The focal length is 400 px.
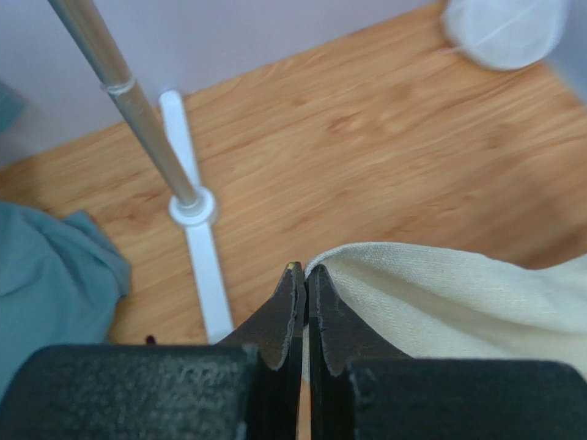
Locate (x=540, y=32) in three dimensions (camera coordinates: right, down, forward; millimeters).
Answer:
(363, -275, 564)

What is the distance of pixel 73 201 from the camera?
0.531m

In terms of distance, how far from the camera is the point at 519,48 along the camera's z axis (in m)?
0.575

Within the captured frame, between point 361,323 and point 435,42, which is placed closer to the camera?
point 361,323

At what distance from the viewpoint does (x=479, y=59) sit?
590mm

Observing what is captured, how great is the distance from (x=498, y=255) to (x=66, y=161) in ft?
1.927

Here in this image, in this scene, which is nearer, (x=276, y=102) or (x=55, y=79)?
(x=55, y=79)

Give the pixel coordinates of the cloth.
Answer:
(501,294)

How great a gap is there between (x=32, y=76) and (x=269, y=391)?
0.549 meters

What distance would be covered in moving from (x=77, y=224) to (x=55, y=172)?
0.100 m

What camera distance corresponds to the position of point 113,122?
0.574m

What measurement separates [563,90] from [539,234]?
0.812 ft

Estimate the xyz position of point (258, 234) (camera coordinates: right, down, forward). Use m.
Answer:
(-0.043, 0.019, 0.508)

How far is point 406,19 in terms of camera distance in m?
0.637

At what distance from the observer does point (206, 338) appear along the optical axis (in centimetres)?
46.2

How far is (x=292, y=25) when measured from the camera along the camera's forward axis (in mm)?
569

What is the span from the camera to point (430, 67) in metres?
0.600
